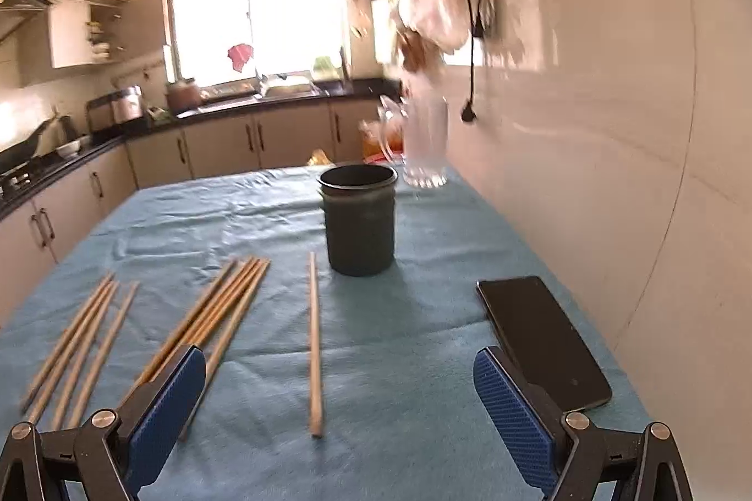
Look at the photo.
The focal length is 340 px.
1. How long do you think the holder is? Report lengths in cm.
12.5 cm
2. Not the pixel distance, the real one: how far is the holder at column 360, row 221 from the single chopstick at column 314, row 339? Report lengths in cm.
11.9 cm
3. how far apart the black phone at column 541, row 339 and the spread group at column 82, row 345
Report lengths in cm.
43.8 cm
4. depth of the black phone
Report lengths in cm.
23.9 cm
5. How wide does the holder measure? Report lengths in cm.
7.2 cm
